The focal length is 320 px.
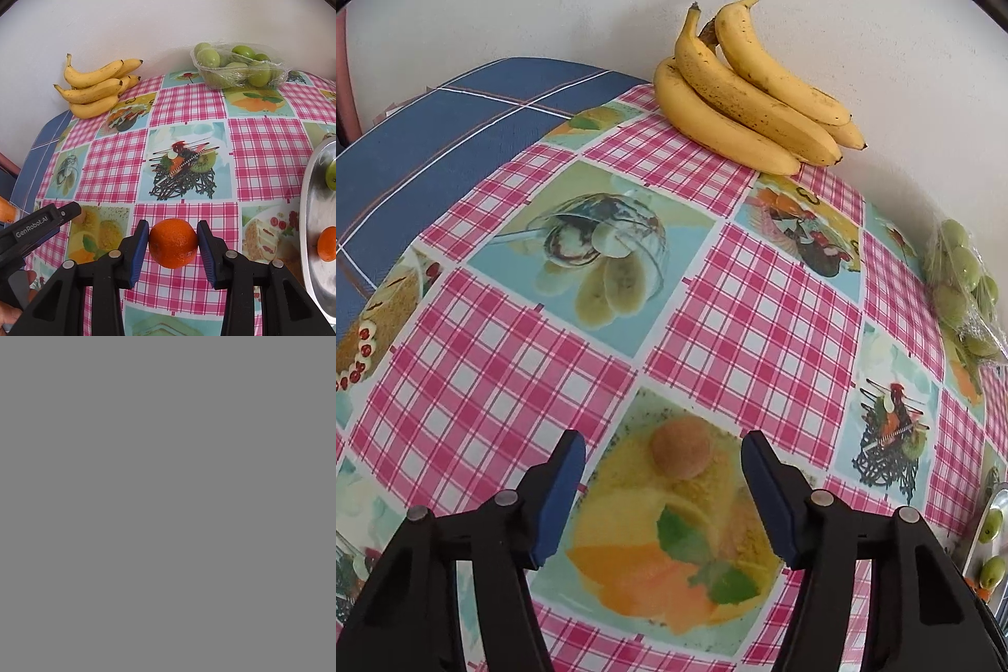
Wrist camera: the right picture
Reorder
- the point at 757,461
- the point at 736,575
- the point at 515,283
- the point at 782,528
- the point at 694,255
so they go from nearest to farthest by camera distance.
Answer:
the point at 782,528
the point at 757,461
the point at 736,575
the point at 515,283
the point at 694,255

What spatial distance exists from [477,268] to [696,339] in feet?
0.433

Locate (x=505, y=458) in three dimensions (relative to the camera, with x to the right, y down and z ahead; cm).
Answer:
(-7.6, 5.5, 12.2)

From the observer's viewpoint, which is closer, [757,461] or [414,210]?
[757,461]

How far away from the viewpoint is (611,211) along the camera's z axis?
0.193 meters

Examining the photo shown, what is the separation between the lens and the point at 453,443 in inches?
4.62

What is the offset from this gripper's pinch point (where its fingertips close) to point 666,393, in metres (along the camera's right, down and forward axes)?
(0.002, -0.014, 0.026)

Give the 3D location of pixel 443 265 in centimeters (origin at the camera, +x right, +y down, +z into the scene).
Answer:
(-13.4, -4.4, 15.0)

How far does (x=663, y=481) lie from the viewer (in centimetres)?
13.6

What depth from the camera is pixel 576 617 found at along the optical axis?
0.097m

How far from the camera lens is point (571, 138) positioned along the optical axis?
0.724 ft

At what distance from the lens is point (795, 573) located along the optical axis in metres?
0.129

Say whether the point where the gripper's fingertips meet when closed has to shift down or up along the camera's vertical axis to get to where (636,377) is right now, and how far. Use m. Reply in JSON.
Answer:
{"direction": "up", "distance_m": 0.022}

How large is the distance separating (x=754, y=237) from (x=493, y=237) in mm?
174

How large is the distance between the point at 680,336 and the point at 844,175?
31.4 cm

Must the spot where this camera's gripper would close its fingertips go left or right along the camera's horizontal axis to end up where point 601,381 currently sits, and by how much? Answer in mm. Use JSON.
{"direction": "left", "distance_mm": 29}

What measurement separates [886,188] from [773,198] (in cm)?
19.2

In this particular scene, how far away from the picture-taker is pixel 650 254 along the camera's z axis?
7.32 inches

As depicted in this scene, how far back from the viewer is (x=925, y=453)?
183 millimetres

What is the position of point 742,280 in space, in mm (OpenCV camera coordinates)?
(44, -35, 195)

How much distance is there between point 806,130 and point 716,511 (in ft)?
0.936

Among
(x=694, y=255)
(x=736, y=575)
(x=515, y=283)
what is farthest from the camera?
(x=694, y=255)

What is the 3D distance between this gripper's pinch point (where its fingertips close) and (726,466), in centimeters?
4.2

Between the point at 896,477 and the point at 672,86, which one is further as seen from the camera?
the point at 672,86

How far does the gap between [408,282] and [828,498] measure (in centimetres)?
22.5

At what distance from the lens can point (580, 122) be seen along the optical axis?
0.235 metres

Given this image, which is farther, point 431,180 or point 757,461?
point 431,180
